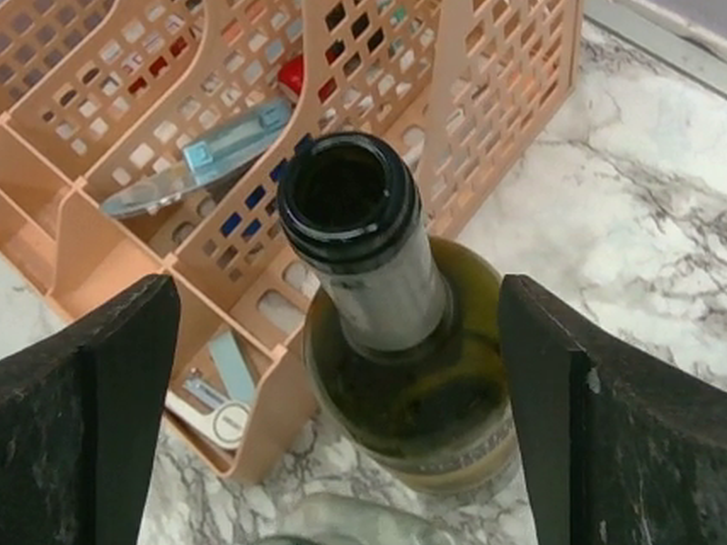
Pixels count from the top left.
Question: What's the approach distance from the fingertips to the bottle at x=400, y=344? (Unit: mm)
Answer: 15 mm.

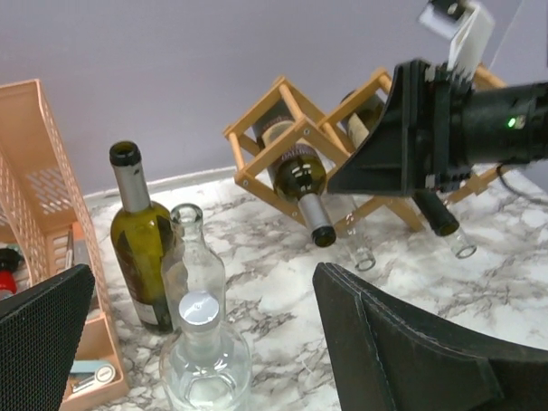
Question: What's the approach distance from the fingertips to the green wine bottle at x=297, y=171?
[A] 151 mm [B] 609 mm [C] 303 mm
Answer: C

